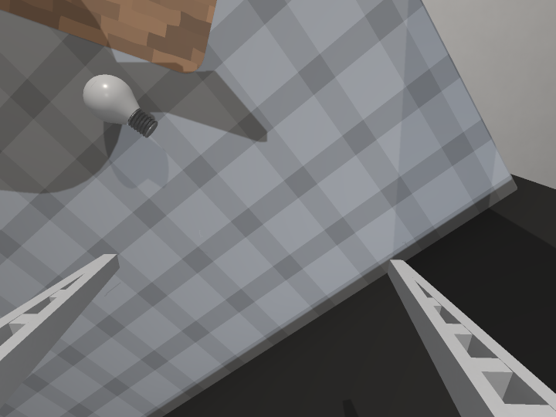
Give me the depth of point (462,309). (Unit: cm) 20.4 centimetres, roughly.
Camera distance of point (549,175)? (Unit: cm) That's 110.9 centimetres.
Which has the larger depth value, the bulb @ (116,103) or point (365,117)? Farther: point (365,117)
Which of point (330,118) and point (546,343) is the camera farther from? Point (330,118), by depth.
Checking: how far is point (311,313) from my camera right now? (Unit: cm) The camera is 28.9 centimetres from point (311,313).
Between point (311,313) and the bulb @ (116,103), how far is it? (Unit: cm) Straight line: 23.3 centimetres.
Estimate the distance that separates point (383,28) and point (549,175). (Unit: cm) Just about 128.4 centimetres.
